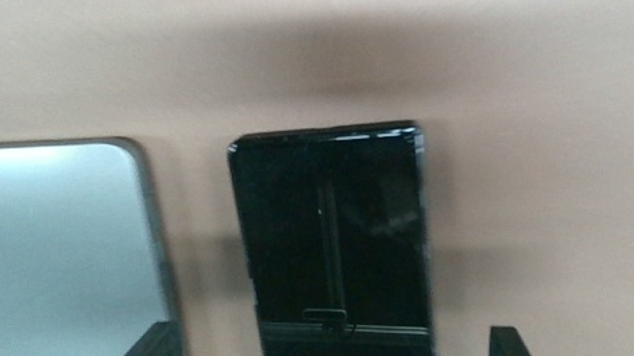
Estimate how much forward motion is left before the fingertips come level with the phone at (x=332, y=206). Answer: 2.1 cm
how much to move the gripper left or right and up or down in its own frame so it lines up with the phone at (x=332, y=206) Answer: left by 0.4 cm and up by 3.7 cm
